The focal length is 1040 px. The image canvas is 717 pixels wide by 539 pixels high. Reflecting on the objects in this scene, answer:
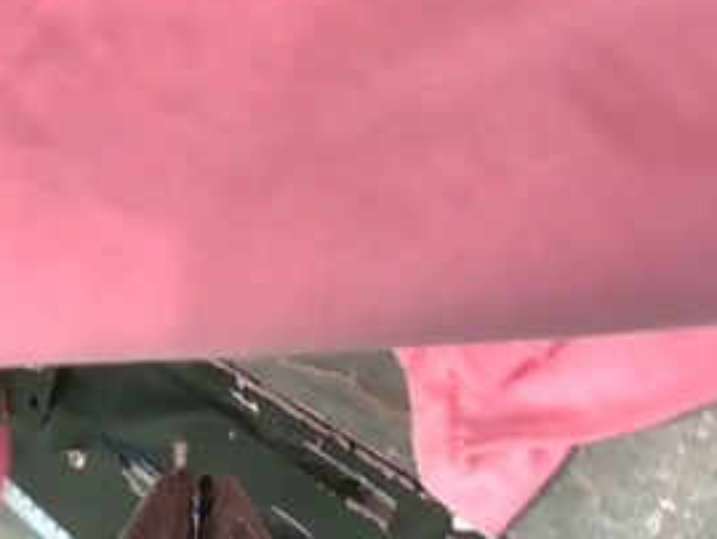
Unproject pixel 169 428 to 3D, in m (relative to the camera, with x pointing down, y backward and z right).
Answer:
(0.066, -0.427, -0.079)

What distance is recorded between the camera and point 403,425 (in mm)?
354

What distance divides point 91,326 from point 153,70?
31mm

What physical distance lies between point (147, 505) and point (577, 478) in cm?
21.0

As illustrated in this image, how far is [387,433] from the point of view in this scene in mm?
358

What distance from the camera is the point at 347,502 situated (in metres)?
0.367

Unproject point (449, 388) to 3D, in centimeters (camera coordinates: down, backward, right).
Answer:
(3.6, -31.7, 2.6)

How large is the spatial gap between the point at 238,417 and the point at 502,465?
0.406ft

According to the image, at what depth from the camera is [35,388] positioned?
1.577 ft

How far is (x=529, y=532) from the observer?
323 millimetres

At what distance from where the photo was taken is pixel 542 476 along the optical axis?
31.6 centimetres

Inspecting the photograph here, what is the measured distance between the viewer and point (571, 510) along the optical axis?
1.033 feet

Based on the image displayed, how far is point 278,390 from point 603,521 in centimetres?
13.4

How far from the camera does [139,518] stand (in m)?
0.122

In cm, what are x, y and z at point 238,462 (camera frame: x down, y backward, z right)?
(7.6, -40.0, -4.7)

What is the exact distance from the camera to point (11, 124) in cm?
11.9
